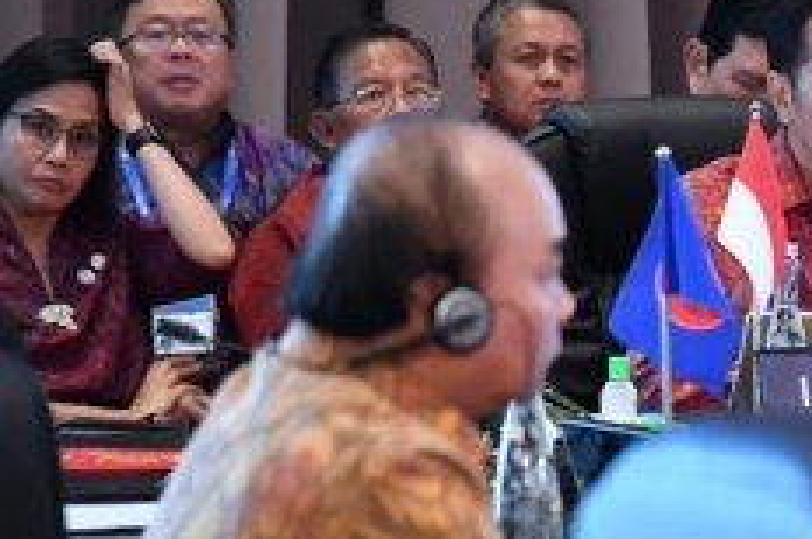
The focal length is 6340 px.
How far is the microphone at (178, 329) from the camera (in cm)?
902.6
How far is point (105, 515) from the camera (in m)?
6.726
